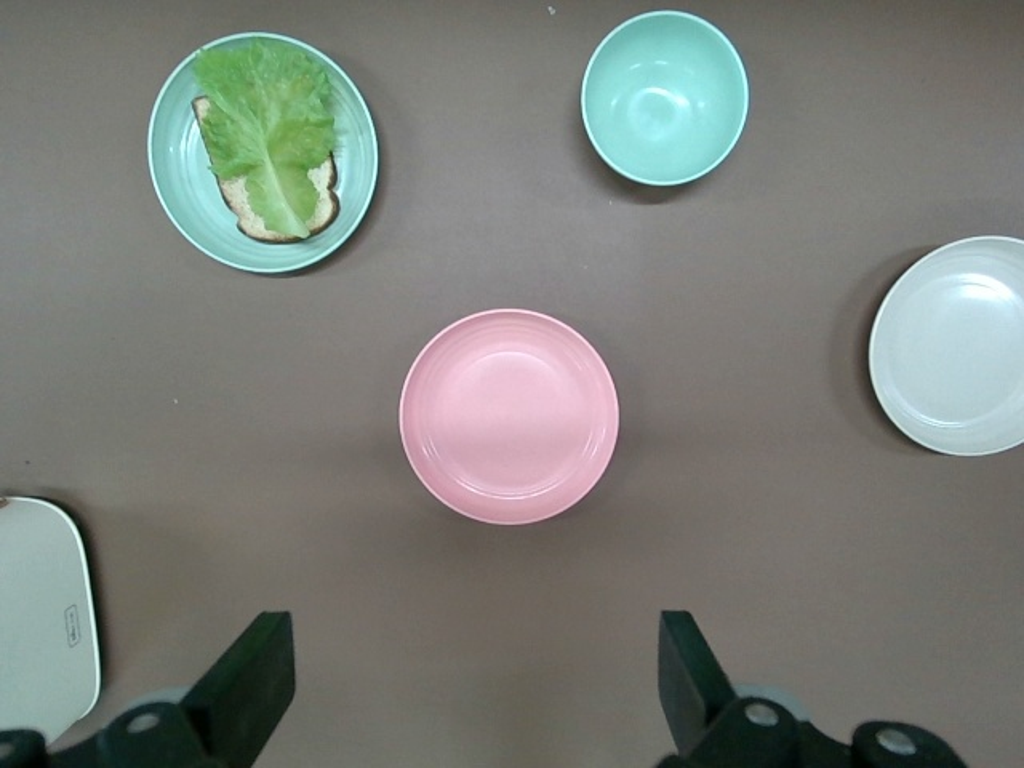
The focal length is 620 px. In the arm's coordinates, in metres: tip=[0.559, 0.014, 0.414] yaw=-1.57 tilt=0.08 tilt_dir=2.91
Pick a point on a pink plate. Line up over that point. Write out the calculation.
Pink plate: at (509, 407)
Spot straight below the gripper: (514, 385)
Gap right in the picture ≈ -0.005 m
Gap up in the picture ≈ -0.021 m
Picture right, in the arm's axes = (cos(yaw), sin(yaw)) = (cos(-1.57), sin(-1.57)) = (0.001, -1.000)
Picture up, in the arm's axes = (-sin(yaw), cos(yaw)) = (1.000, 0.001)
Move = gap right × picture right + gap up × picture up = -0.005 × (0.001, -1.000) + (-0.021) × (1.000, 0.001) = (-0.021, 0.005) m
Target = tip + move = (0.559, 0.014) + (-0.021, 0.005) = (0.538, 0.019) m
Distance to move = √((-0.021)² + 0.005²) = 0.022 m
Lined up before moving (within 0.02 m)? 0.022 ≥ 0.02, so no
